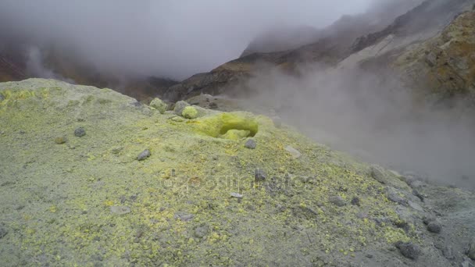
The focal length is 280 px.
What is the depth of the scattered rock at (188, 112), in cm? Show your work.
Edges: (181, 112), (198, 112)
Physical size ≈ 32.6 cm
Apparent size = 198 − 181 = 17 px
Depth = focal length × physical size / apparent size = 280 × 32.6 / 17 = 536.9 cm
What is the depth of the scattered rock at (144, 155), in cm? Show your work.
Edges: (136, 159), (150, 151)
Physical size ≈ 20.9 cm
Apparent size = √((150 − 136)² + (159 − 151)²) = 16 px
Depth = focal length × physical size / apparent size = 280 × 20.9 / 16 = 365.8 cm
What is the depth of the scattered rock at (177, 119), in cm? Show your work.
Edges: (170, 118), (185, 120)
Physical size ≈ 25.7 cm
Apparent size = √((185 − 170)² + (120 − 118)²) = 15 px
Depth = focal length × physical size / apparent size = 280 × 25.7 / 15 = 479.7 cm
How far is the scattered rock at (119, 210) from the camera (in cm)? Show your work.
Edges: (110, 210), (130, 210)
Physical size ≈ 20.3 cm
Apparent size = 130 − 110 = 20 px
Depth = focal length × physical size / apparent size = 280 × 20.3 / 20 = 284.2 cm
